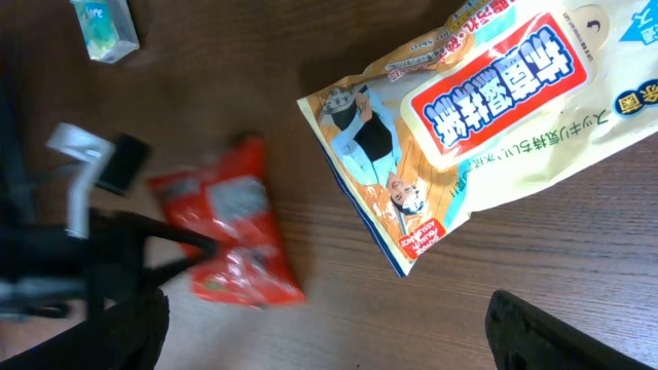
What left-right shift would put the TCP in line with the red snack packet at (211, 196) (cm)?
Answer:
Roughly 10.0 cm to the left for the red snack packet at (211, 196).
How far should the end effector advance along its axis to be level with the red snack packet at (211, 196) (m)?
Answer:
0.185 m ahead.
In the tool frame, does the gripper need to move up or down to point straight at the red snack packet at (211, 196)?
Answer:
In the gripper's frame, pointing straight at the red snack packet at (211, 196) requires the gripper to move down.
